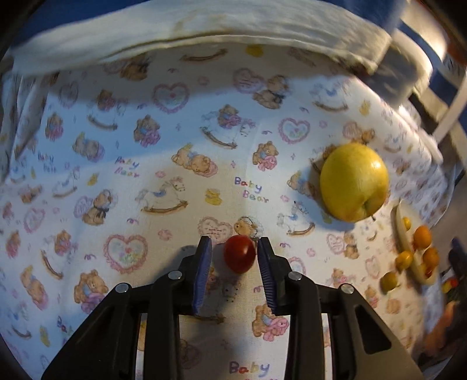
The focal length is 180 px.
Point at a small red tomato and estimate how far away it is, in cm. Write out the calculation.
Position in the image: (239, 253)
Opposite edges: (239, 234), (239, 274)
Size in pixels = 274 - 234 = 40 px
Actual size: about 2.9 cm
Distance from the camera = focal length * actual size / size in pixels = 180 * 2.9 / 40 = 13.1 cm
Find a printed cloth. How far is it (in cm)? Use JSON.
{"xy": [146, 140], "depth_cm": 16.6}
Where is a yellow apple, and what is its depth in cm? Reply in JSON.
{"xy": [354, 182], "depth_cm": 14.2}
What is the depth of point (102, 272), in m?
0.096
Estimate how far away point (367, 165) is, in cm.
13.8
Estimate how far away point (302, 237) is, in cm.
16.3
